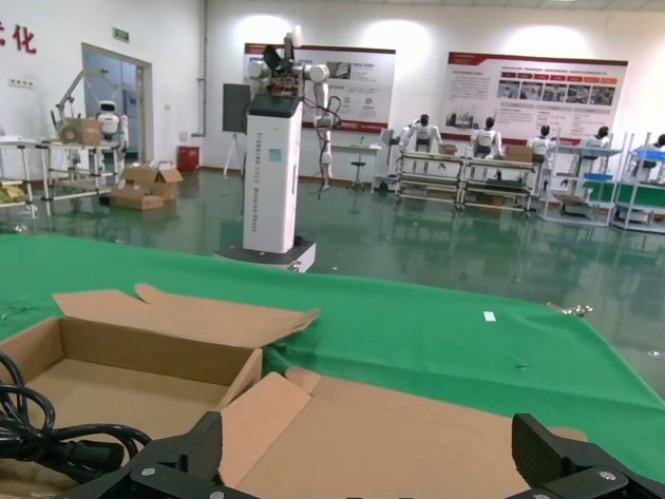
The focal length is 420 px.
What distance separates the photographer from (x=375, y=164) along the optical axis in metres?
6.394

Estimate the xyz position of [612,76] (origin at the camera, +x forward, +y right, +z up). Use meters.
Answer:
(5.597, 3.850, 2.381)

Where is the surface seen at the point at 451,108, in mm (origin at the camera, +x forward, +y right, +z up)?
(6099, 1758, 2096)

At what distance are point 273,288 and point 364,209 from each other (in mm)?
4656

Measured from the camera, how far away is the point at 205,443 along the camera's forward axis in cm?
13.7

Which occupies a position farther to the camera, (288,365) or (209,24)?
(209,24)

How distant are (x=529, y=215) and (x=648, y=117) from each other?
7.030 feet

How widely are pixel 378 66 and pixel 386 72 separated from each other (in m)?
0.147

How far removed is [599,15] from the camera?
5.528 m

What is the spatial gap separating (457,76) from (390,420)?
643.0 centimetres

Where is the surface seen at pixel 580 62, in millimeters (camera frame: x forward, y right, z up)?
(5651, 3429, 2591)

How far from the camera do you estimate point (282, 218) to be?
2597 mm

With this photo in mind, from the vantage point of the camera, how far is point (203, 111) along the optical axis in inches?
268.77

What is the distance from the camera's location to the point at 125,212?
4.438 m

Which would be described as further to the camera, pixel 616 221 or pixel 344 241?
pixel 616 221

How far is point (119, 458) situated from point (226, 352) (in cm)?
15.1

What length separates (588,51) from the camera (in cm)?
561.0

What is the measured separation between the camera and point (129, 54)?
218.39 inches

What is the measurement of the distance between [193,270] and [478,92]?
614.3 centimetres

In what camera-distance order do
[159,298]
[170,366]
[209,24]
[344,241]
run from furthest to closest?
[209,24], [344,241], [159,298], [170,366]

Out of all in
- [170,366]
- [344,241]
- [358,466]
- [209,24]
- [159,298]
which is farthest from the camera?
[209,24]

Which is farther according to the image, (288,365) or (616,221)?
(616,221)

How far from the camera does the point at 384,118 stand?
246.80 inches
